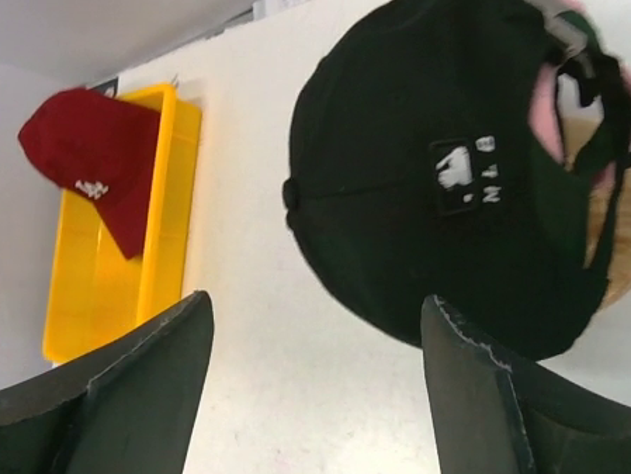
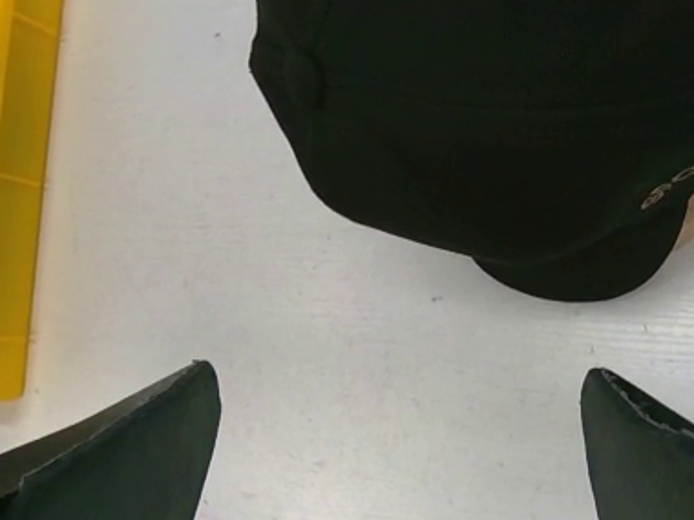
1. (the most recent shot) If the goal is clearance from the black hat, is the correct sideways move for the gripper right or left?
left
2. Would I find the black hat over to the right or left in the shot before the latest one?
right
